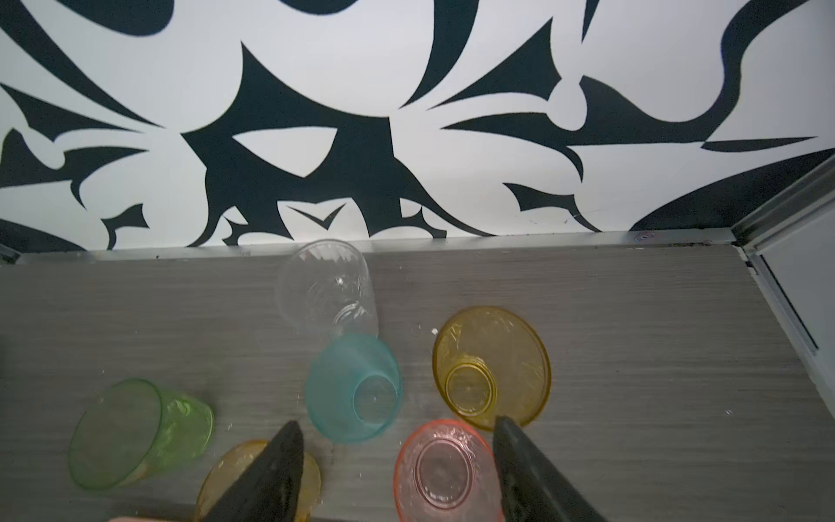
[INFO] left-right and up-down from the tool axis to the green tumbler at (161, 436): 21.4 centimeters left / 16.1 centimeters down
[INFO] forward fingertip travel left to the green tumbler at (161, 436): 11.0 centimeters
